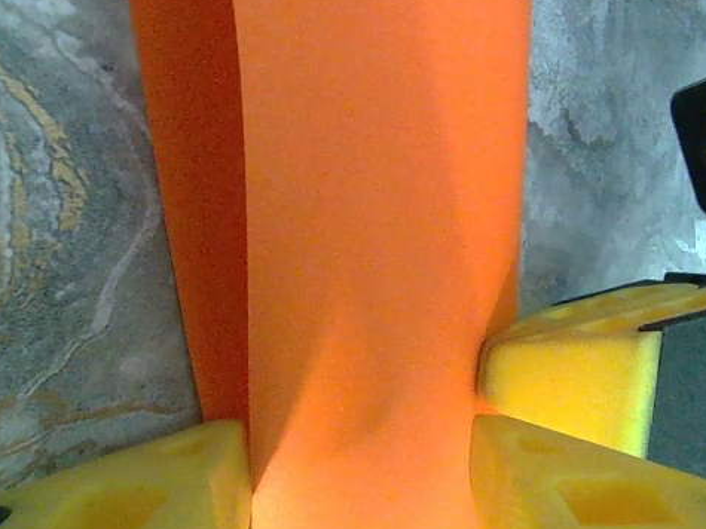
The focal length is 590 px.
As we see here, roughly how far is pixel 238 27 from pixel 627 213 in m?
0.176

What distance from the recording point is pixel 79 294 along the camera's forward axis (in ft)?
0.245

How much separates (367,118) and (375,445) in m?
0.068

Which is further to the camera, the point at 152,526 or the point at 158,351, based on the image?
the point at 158,351

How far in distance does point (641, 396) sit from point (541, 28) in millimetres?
91

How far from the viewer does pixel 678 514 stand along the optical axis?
0.063m

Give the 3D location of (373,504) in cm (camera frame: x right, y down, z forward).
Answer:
(0.4, 5.2, 13.0)

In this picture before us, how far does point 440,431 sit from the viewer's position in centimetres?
14.3

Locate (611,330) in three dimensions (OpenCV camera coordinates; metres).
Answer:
(0.058, 0.015, 0.131)

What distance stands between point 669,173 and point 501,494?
0.693ft

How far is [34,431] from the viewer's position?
0.074 metres

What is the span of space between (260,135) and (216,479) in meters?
0.049

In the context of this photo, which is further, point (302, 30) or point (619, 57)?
point (619, 57)

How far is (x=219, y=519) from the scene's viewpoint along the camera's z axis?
0.075 metres

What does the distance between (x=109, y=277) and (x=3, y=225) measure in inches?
0.58

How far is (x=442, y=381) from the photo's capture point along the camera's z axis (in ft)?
0.454

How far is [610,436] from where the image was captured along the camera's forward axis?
12.5cm

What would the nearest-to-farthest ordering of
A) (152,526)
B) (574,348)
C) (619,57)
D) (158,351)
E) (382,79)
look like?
(152,526) < (158,351) < (382,79) < (574,348) < (619,57)

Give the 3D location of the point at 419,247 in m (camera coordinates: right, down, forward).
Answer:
(0.014, -0.004, 0.123)

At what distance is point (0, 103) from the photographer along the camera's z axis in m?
0.063

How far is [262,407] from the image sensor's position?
101 mm

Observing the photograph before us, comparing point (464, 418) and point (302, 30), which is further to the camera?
point (464, 418)

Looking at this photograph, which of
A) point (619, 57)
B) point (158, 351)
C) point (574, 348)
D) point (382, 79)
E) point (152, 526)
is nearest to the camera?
point (152, 526)
